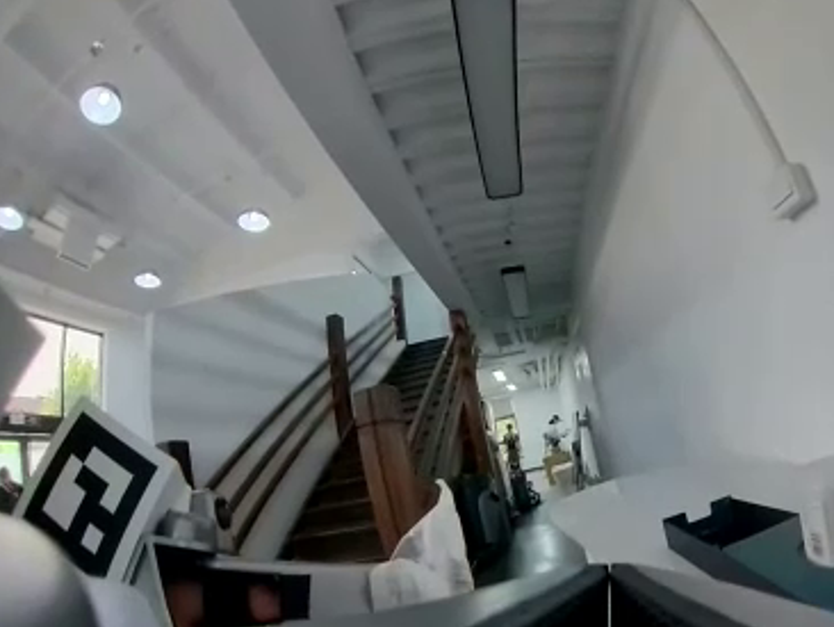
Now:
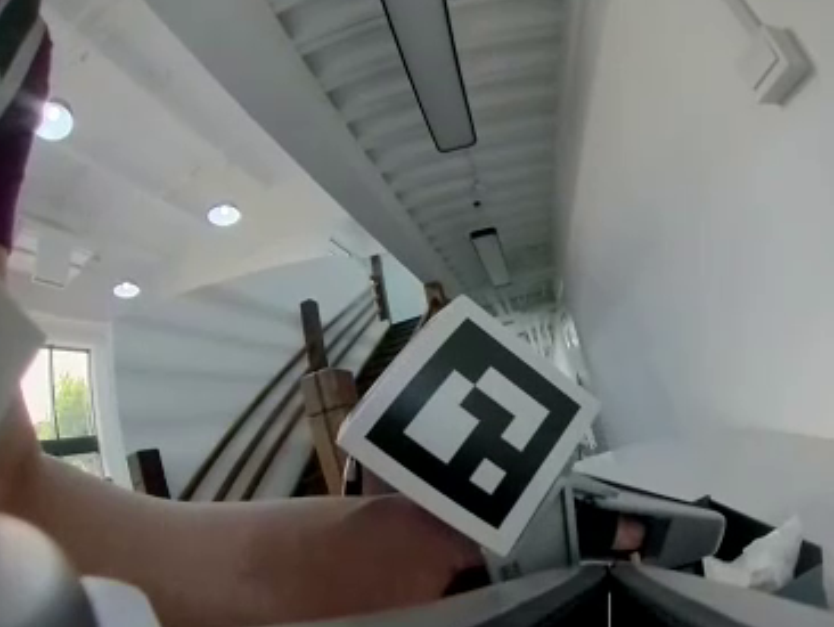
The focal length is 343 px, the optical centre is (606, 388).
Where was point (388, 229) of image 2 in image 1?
[426, 259]
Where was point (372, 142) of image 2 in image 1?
[423, 179]
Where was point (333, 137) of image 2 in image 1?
[390, 172]
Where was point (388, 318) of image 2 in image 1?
[405, 338]
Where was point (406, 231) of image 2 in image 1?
[441, 262]
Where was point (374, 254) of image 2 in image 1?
[397, 275]
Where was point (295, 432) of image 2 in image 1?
[313, 440]
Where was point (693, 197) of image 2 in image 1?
[716, 273]
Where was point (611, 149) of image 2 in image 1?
[644, 216]
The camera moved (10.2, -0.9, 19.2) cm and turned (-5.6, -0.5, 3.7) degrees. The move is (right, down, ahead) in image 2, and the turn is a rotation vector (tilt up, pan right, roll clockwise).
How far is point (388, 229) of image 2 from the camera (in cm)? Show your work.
Match in image 1: (426, 259)
Lens distortion: too large to triangulate
Depth: about 193.0 cm
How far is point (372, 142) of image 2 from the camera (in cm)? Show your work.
Match in image 1: (423, 179)
Lens distortion: too large to triangulate
Depth: about 141.2 cm
